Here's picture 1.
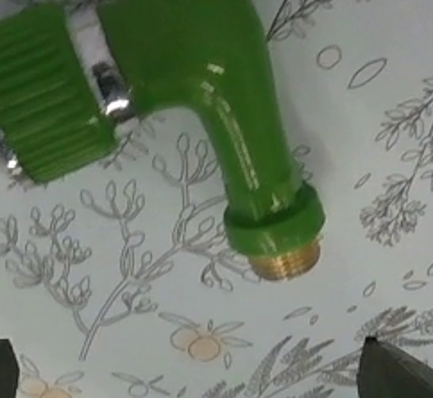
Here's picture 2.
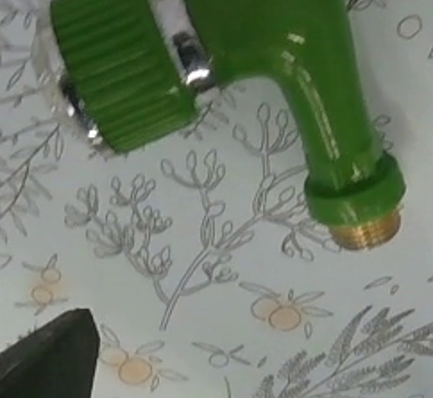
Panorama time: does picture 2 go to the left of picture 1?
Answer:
yes
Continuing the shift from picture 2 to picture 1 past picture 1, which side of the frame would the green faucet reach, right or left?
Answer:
left
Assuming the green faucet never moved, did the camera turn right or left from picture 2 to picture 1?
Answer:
right
